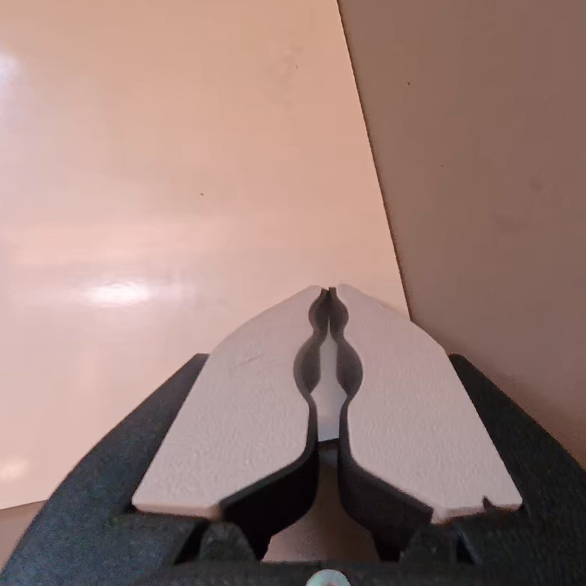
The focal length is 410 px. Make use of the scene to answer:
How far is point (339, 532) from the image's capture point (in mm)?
137

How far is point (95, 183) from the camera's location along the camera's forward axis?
167 millimetres

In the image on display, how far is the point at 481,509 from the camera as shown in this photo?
5.9 cm

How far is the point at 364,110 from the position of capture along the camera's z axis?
158 millimetres

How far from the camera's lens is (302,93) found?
0.16m

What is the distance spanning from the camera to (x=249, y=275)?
154mm

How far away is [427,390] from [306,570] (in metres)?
0.04

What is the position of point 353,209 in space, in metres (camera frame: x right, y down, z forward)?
(0.023, -0.030, 0.152)

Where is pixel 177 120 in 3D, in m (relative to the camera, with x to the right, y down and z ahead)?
(-0.043, -0.065, 0.166)

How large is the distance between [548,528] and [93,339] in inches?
6.00

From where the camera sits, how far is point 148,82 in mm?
170

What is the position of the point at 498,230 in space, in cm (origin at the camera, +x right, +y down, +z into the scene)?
(7.6, -2.3, 14.4)

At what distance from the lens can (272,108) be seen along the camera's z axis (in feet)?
0.53

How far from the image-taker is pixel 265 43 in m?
0.17
